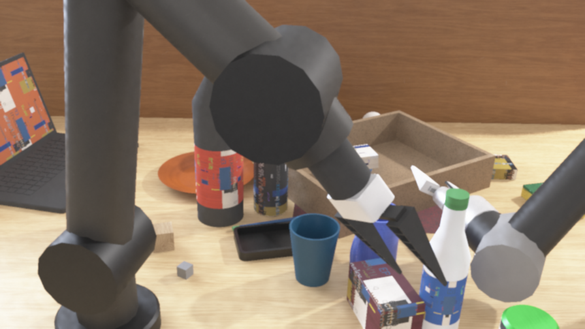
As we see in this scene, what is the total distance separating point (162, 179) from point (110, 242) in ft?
1.629

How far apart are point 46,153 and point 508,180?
3.376 ft

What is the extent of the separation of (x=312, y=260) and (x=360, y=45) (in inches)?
29.76

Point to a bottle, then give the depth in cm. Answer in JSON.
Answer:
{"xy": [451, 264], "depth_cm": 79.4}

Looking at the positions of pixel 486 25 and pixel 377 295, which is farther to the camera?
pixel 486 25

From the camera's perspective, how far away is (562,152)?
1473 millimetres

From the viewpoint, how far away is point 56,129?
1520 millimetres

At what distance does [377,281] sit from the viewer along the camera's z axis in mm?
876

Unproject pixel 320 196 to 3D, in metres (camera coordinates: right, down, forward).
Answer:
(0.053, 0.060, 1.123)

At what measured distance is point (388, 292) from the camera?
2.801 feet

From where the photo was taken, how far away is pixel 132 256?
792mm

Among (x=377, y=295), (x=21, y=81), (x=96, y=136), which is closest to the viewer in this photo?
(x=96, y=136)

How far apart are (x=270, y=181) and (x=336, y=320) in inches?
12.57

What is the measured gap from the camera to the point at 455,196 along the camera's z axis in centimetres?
77.5

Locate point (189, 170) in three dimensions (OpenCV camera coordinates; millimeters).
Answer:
(-224, 14, 1324)

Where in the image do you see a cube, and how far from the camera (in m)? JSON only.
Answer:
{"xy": [164, 237], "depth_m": 1.038}

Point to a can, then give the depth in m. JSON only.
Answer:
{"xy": [270, 189], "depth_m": 1.133}

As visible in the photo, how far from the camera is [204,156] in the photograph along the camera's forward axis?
1.068m

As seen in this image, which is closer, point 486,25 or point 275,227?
point 275,227

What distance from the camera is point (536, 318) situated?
730mm
